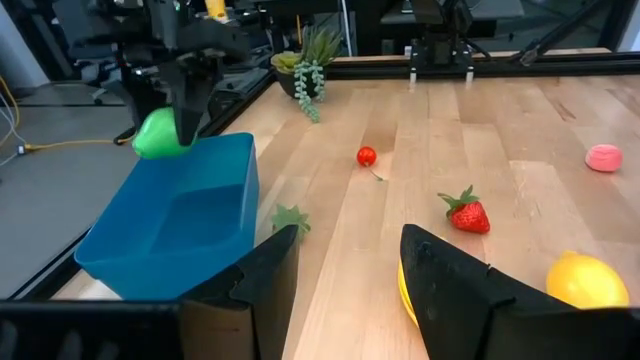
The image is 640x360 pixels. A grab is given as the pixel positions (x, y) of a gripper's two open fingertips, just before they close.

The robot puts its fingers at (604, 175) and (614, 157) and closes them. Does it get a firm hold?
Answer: Yes

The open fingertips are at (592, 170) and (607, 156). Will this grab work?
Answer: Yes

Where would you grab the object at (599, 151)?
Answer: [[572, 157], [632, 171]]

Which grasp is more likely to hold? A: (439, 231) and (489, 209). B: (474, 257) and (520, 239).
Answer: A

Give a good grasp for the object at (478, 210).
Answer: [[434, 231], [491, 203]]

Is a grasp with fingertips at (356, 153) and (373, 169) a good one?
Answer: Yes

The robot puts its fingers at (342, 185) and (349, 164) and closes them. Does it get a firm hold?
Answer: No

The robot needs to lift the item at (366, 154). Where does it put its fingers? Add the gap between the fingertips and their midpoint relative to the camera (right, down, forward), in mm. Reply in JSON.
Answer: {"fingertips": [[347, 160], [385, 160]], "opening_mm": 49, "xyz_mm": [56, -29, 420]}

